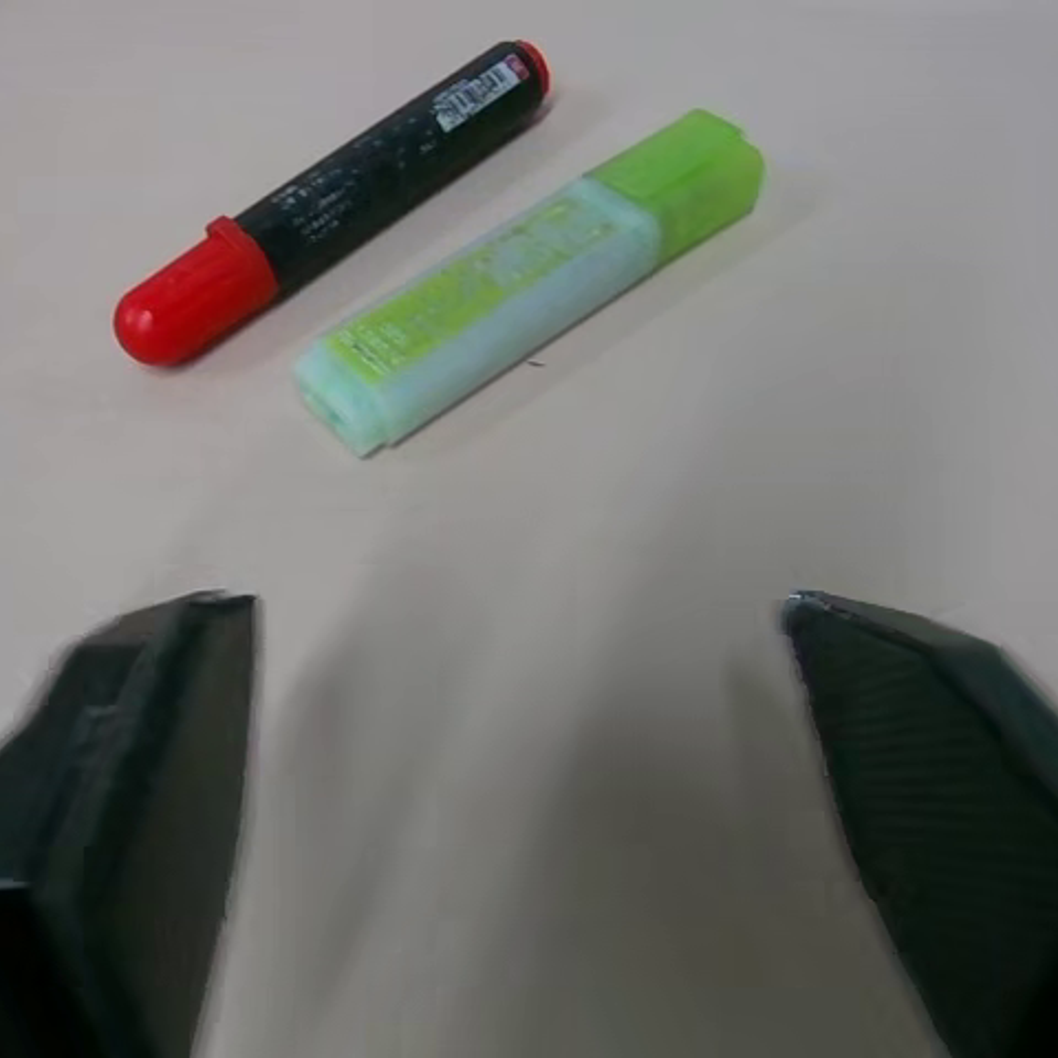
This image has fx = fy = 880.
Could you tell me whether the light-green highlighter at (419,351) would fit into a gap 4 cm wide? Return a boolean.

True

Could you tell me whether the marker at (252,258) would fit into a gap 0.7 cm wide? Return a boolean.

False

